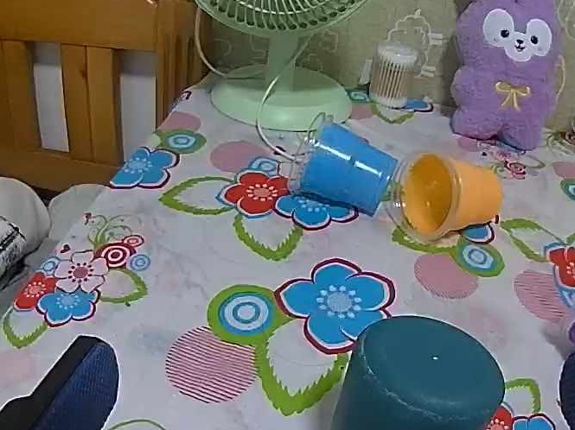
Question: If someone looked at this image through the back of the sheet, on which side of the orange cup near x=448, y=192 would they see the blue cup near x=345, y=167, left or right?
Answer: right

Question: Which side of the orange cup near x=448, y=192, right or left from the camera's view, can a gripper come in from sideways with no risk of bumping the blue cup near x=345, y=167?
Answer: right

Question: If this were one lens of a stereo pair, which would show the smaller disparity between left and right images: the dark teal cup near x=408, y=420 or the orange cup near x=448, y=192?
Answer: the orange cup

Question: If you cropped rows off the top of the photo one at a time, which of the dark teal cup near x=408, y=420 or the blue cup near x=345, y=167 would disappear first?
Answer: the blue cup

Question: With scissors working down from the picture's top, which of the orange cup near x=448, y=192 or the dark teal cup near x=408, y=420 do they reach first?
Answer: the orange cup

